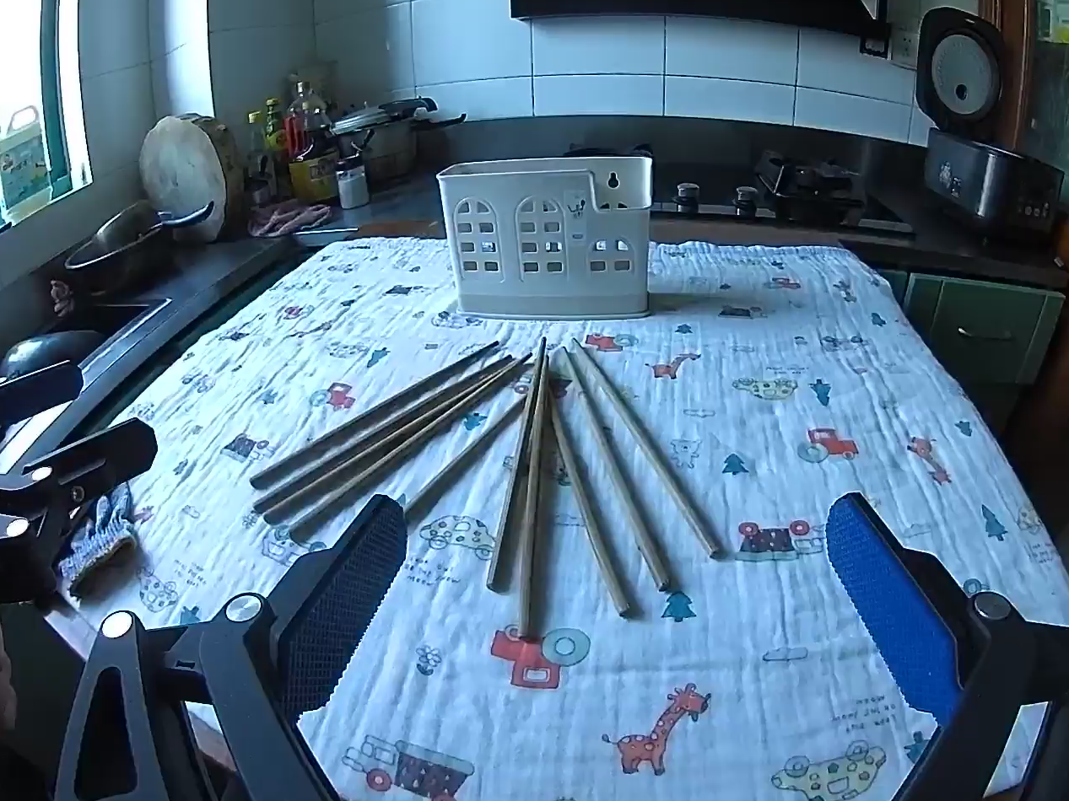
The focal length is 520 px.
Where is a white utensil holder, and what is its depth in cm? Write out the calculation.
Position in the image: (550, 238)
Endpoints: (449, 241), (648, 236)
Apparent size = √((648 − 449)² + (241 − 236)²) = 199 px
Actual size ≈ 18.8 cm
Depth = focal length × actual size / apparent size = 520 × 18.8 / 199 = 49.1 cm
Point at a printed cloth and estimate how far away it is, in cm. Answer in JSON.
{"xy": [728, 722], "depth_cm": 17.9}
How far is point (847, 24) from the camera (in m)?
0.955
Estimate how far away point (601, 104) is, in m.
1.196
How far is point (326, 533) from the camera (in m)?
0.268
